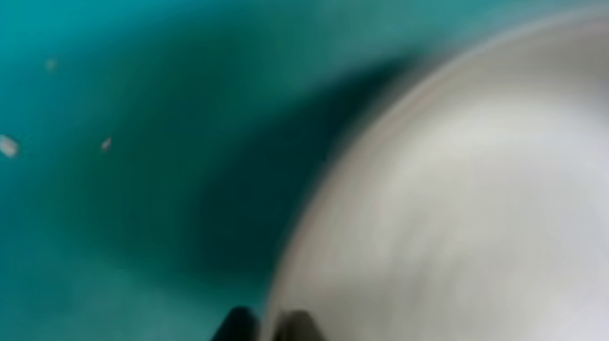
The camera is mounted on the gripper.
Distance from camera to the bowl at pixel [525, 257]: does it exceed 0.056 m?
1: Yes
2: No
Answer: 1: Yes
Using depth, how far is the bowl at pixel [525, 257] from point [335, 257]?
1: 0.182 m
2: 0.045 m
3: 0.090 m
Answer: 2: 0.045 m
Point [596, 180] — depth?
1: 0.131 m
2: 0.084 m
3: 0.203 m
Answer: 1: 0.131 m
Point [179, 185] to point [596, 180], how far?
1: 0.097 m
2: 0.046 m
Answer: 1: 0.097 m
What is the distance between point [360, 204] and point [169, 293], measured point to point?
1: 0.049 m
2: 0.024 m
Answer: 1: 0.049 m
